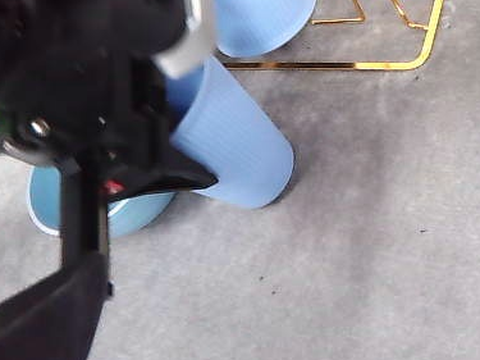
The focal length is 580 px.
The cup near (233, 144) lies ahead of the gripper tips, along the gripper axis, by 18.1 cm.
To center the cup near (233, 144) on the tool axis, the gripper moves 3.7 cm left and 4.7 cm down.
